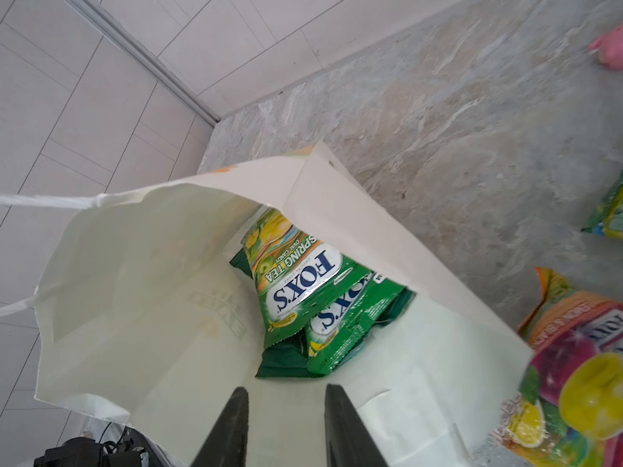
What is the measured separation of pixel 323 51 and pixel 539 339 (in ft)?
1.83

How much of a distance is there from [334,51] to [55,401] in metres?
0.62

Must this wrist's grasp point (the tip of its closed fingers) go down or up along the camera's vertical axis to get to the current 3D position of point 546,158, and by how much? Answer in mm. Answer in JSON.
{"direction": "up", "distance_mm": 121}

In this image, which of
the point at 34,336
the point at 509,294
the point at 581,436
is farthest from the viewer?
the point at 34,336

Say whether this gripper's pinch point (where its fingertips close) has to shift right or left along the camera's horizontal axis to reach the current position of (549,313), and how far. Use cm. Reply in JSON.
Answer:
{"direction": "right", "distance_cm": 18.0}

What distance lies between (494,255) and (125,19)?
833 millimetres

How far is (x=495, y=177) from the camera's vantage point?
293 mm

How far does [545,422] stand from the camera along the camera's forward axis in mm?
178

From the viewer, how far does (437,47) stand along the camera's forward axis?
0.41 m

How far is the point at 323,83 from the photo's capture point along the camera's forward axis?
53.6 cm

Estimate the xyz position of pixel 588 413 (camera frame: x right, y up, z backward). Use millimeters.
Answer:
(168, -103, -171)

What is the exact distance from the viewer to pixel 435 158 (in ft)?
1.11

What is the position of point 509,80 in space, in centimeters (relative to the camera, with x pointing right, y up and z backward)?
(21.7, 15.7, -32.7)

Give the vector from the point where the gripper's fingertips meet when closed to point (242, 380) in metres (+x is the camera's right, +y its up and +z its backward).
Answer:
(-0.052, -0.068, -0.134)

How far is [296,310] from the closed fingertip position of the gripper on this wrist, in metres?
0.16

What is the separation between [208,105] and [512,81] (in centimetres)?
72.8

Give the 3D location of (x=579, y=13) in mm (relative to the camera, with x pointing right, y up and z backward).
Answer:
(271, 210, -316)

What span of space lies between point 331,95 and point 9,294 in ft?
2.46

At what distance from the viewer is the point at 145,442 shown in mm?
434

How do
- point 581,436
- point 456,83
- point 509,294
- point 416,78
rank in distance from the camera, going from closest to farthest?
1. point 581,436
2. point 509,294
3. point 456,83
4. point 416,78

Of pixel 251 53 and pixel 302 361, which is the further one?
pixel 251 53

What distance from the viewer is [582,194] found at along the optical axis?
0.25 metres

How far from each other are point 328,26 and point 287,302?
0.49 meters

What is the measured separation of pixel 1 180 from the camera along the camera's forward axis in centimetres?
47.4

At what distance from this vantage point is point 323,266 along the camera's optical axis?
0.25 metres

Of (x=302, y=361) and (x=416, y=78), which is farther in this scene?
(x=416, y=78)

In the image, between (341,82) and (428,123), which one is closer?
(428,123)
